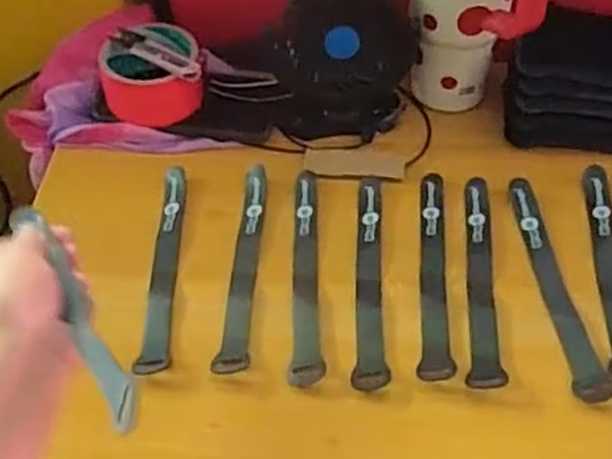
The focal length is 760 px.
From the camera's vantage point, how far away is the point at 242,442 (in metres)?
0.51

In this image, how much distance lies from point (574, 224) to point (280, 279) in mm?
237

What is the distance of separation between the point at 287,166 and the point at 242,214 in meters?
0.06

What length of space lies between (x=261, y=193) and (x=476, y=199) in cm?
17.9

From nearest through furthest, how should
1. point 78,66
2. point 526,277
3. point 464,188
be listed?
point 526,277 < point 464,188 < point 78,66

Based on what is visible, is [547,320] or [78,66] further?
[78,66]

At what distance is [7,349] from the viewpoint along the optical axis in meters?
0.37

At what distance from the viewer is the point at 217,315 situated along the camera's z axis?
563 millimetres

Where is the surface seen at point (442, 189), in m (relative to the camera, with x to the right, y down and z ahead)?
(0.114, -0.033, 0.630)

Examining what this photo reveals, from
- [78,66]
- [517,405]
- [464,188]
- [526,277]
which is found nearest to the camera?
[517,405]

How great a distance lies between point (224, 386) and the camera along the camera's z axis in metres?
0.52

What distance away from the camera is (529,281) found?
570 mm

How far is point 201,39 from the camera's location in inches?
29.75

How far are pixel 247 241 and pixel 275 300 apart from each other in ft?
0.21

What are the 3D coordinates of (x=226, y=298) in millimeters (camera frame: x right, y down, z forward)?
(-60, 52, 573)

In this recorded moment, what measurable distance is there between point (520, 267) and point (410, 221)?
93mm

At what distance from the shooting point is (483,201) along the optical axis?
0.62 metres

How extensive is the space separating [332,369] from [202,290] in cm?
12.2

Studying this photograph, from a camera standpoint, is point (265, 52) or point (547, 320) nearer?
point (547, 320)

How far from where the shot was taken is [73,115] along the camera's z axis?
2.278 feet

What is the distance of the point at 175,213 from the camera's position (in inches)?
24.72

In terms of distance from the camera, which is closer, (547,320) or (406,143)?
(547,320)

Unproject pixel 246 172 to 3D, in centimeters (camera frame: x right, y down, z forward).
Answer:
(-5.2, -4.9, 65.6)
